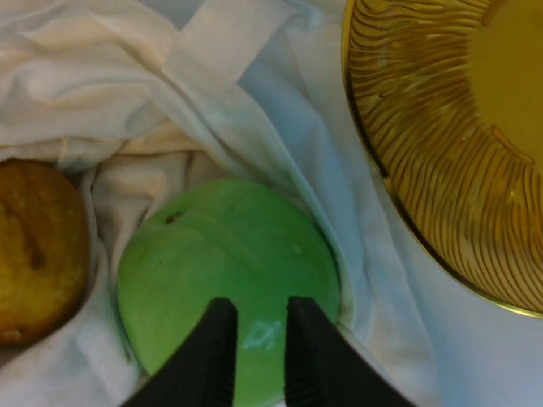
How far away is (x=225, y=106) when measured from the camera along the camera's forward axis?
181 mm

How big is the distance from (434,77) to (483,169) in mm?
50

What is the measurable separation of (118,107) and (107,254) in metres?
0.06

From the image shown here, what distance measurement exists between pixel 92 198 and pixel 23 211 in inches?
1.57

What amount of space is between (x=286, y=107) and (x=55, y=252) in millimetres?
113

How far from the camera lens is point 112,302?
0.19m

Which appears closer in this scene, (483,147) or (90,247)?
(90,247)

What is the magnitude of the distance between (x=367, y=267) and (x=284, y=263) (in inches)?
2.86

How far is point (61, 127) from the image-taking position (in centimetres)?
17.7

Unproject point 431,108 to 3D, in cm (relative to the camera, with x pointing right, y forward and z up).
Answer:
(7.6, 24.9, 4.5)

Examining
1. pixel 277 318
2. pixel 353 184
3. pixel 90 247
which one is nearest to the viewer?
pixel 277 318

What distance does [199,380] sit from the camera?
0.08 metres

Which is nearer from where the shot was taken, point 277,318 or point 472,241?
point 277,318

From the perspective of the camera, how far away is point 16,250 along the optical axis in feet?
0.55

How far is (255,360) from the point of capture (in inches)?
6.10

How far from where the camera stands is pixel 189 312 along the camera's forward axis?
6.16 inches

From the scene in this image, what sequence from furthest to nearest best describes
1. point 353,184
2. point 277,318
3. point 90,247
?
point 353,184 > point 90,247 > point 277,318

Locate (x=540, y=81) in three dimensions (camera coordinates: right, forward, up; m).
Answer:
(0.133, 0.261, 0.061)

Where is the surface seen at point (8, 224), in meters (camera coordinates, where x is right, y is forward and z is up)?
(-0.088, 0.168, -0.007)

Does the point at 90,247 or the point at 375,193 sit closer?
the point at 90,247

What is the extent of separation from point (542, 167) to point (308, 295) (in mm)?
158

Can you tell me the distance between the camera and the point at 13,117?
0.575ft

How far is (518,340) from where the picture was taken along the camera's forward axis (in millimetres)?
252
